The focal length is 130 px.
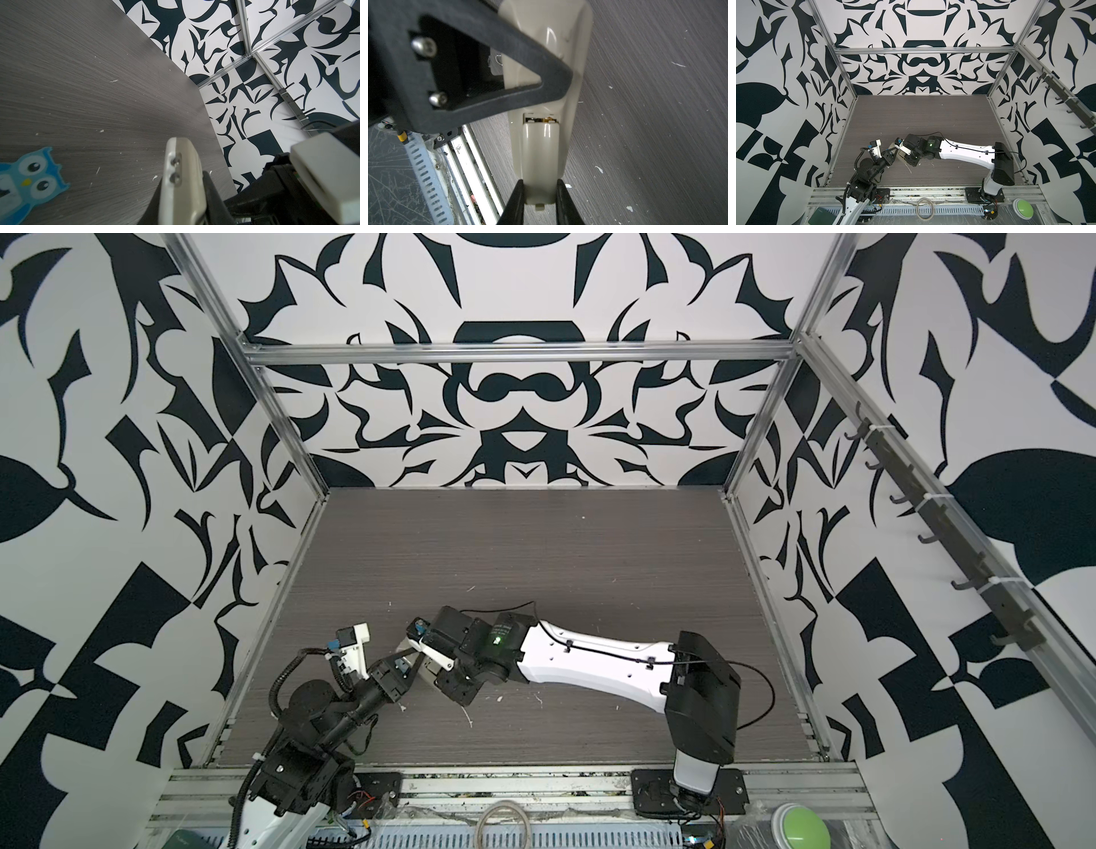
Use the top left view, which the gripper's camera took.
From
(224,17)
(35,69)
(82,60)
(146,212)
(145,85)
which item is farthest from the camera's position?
(224,17)

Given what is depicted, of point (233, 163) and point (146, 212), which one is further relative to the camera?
point (233, 163)

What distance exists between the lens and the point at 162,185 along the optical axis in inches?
2.42

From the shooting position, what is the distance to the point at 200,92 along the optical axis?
1016 mm

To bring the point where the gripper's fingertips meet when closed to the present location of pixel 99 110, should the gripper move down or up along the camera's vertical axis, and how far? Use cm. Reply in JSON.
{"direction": "up", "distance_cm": 4.7}

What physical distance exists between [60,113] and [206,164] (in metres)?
0.456

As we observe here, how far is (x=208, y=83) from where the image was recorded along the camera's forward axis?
986 mm

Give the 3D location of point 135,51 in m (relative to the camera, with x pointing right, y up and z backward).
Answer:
(-0.159, 0.171, -0.412)

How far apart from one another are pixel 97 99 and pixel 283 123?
85.4 cm

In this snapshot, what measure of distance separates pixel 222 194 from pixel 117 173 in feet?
1.468

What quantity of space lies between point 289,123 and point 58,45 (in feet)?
3.053

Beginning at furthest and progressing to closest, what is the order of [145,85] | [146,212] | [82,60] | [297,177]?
[145,85], [82,60], [297,177], [146,212]

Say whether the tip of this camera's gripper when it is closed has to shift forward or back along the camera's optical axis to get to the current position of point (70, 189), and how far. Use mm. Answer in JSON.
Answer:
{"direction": "forward", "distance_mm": 55}

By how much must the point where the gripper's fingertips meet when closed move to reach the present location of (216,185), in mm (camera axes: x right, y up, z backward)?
(127, -231, -397)

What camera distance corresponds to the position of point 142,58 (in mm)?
433

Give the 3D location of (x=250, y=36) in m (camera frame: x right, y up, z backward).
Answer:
(0.406, 0.407, -0.776)

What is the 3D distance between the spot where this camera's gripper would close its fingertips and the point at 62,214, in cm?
14.9

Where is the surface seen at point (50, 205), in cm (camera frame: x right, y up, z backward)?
(-14.0, -9.6, -13.2)

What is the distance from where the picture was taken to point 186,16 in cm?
57.3

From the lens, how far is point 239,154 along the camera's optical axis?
0.769 meters

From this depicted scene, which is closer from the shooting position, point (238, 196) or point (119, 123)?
point (238, 196)

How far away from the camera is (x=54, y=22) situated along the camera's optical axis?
22.0cm

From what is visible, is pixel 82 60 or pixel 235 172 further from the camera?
pixel 235 172

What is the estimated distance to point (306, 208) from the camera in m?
0.102

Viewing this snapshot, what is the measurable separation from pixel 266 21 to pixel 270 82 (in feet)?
1.076

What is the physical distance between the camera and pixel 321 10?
0.726 metres

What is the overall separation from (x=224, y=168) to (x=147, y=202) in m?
0.531
